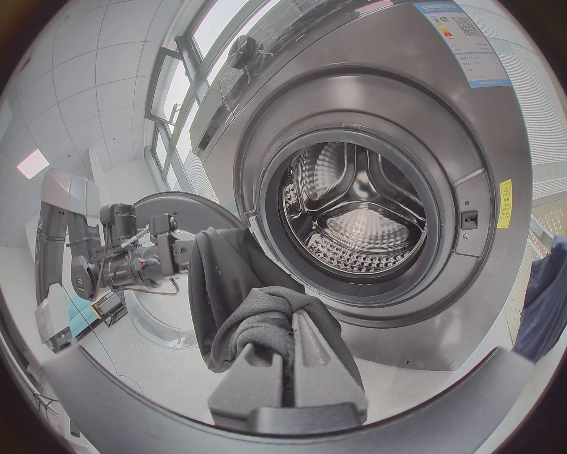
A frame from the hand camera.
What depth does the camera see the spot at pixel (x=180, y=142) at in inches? 77.9
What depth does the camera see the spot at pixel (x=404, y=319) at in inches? 8.3
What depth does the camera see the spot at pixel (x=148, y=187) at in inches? 108.3
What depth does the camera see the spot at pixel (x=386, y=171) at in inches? 14.4
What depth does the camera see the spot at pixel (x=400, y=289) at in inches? 7.8
